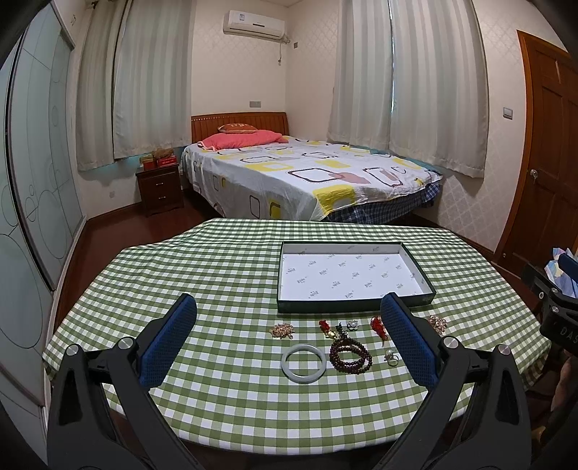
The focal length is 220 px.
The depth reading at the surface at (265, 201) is 102.3 cm.
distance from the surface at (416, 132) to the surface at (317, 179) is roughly 127.1 cm
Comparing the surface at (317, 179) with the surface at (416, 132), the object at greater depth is the surface at (416, 132).
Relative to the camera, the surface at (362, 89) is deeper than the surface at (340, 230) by 103.5 cm.
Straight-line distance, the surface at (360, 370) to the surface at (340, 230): 49.2 cm.
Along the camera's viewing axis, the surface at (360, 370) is 28.2 cm out.
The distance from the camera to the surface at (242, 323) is 37.1 cm.
